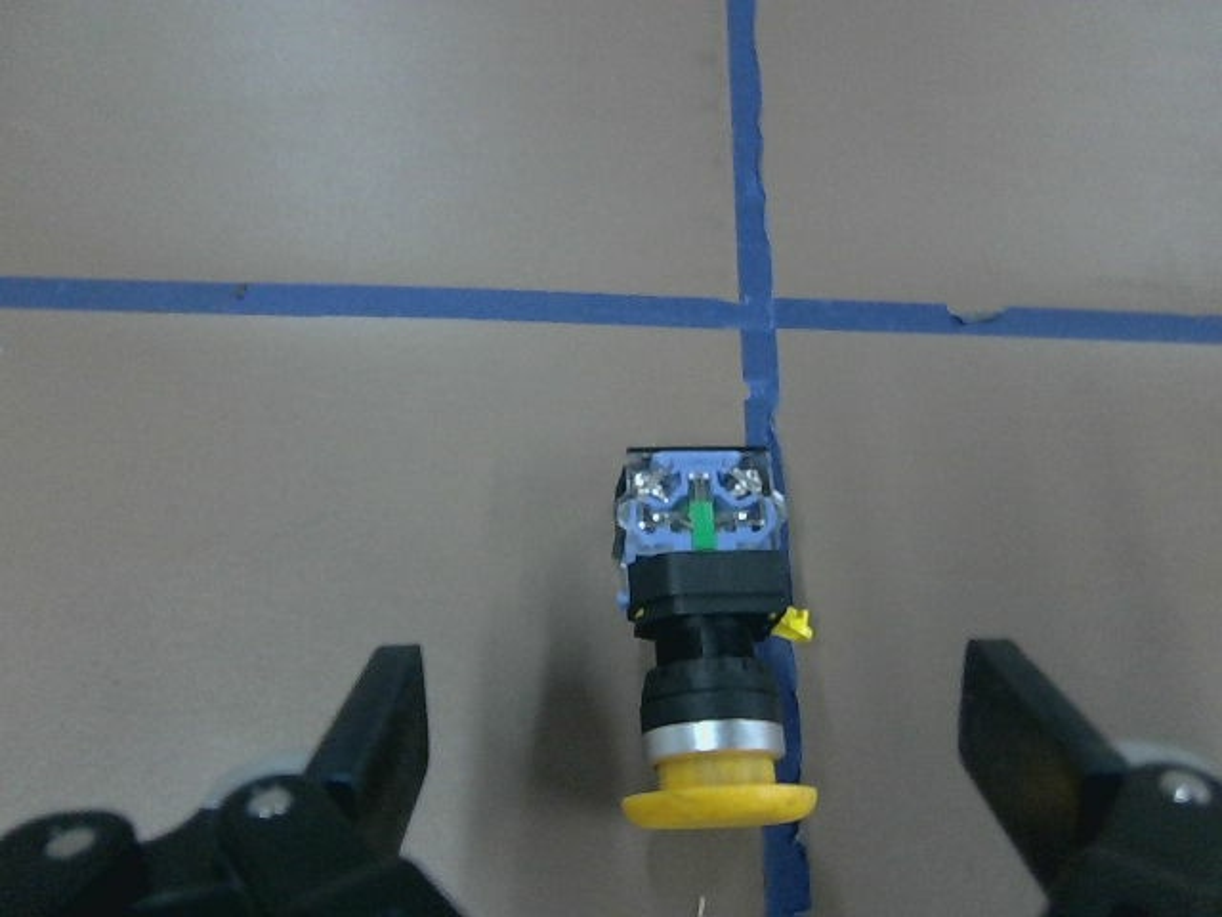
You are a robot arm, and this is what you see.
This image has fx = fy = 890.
What is the longest measurement of the yellow cap at <715, 788>? Around 3.0 cm
